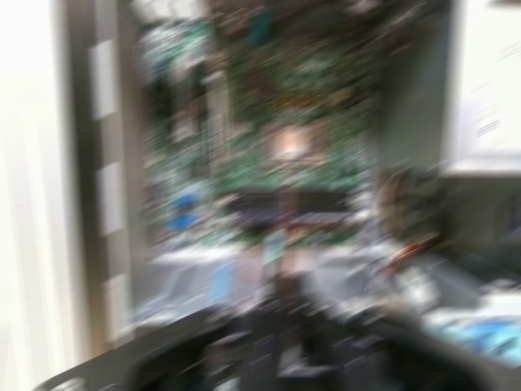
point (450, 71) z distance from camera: 0.230 meters
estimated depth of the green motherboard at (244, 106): 0.359 meters
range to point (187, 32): 0.345 meters
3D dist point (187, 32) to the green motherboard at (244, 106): 0.098 meters
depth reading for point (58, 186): 0.377 meters
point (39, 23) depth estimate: 0.347 meters
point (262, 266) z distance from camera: 0.399 meters
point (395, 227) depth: 0.395 meters
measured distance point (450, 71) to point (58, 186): 0.411 meters
